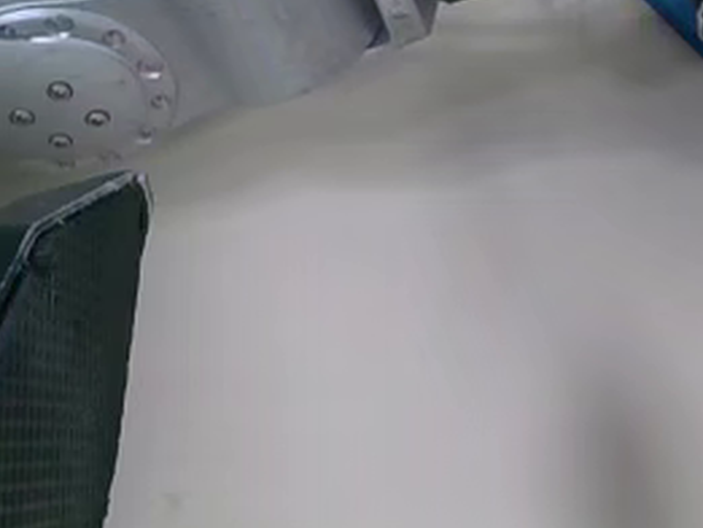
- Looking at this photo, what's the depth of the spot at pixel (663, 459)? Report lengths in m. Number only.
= 0.222
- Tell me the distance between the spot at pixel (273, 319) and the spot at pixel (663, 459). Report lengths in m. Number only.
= 0.090
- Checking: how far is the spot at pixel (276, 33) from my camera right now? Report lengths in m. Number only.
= 0.217
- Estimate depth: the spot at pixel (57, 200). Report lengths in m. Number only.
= 0.091
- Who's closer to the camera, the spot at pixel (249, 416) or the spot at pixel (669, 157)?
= spot at pixel (249, 416)
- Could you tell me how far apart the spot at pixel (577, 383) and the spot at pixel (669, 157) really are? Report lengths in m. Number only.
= 0.078
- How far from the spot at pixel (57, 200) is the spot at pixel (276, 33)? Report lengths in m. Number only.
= 0.134
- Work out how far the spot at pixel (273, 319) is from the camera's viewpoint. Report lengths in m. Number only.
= 0.246
